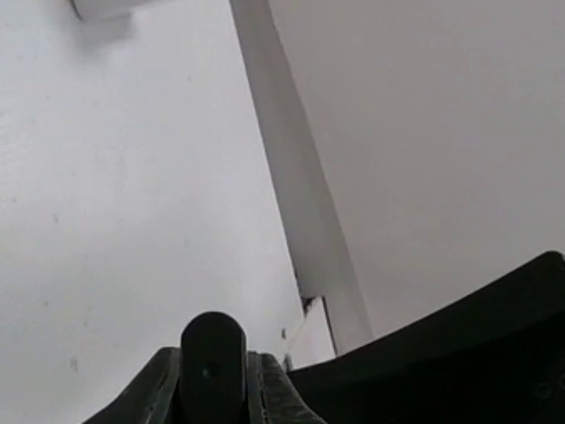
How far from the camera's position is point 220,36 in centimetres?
71.1

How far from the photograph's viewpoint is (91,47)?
447 millimetres

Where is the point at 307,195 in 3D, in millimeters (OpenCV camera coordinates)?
(32, -20, 886)

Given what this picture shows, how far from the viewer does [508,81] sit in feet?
2.773

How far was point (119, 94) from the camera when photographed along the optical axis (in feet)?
1.543

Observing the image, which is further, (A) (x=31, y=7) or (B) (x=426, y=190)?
(B) (x=426, y=190)

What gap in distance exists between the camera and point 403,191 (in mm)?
879

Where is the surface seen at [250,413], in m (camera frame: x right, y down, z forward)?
(-0.005, 0.032, 0.103)

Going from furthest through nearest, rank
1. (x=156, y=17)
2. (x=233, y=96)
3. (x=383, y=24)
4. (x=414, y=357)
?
(x=383, y=24) → (x=233, y=96) → (x=156, y=17) → (x=414, y=357)

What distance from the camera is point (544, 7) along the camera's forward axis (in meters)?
0.824

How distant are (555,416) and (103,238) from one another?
298 mm

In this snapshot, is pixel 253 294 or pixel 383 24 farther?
pixel 383 24

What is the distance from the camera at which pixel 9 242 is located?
0.326 metres

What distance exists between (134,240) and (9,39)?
0.151m

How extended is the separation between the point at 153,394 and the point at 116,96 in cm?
38.7

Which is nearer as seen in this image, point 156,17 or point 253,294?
point 156,17

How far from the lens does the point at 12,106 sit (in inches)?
13.85

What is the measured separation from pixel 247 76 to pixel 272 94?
1.56 inches

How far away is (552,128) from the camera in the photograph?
2.814ft

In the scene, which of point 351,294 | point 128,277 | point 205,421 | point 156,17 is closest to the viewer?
point 205,421

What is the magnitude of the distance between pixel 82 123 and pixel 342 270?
55.0cm

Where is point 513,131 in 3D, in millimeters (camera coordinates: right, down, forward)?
(289, -99, 859)

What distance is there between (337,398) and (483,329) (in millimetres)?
48
